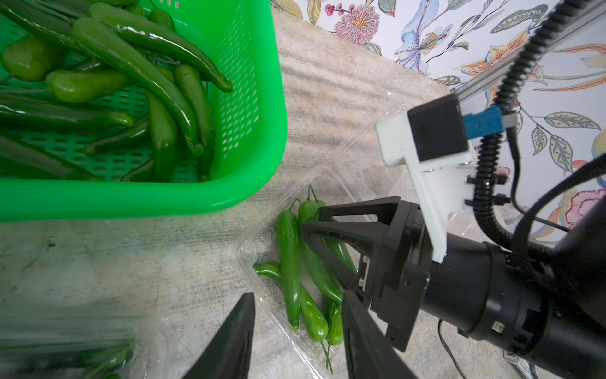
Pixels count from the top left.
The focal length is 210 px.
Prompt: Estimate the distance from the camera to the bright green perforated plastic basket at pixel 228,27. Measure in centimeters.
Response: approximately 22.4 cm

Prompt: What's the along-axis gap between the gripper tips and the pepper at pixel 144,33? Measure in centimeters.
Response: approximately 12.6 cm

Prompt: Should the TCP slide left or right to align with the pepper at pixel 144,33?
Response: left

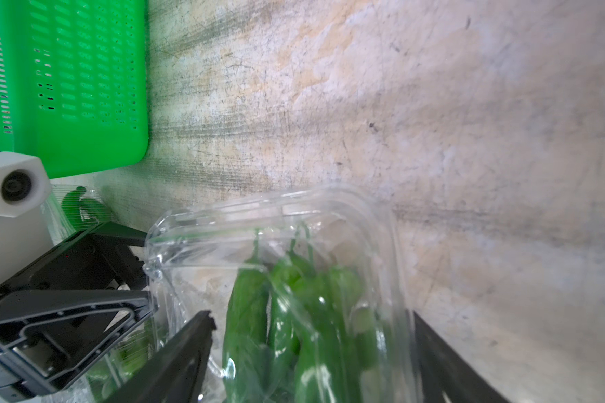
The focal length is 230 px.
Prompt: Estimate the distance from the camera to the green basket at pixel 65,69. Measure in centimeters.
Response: approximately 17.4 cm

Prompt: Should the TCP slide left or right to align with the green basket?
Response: left

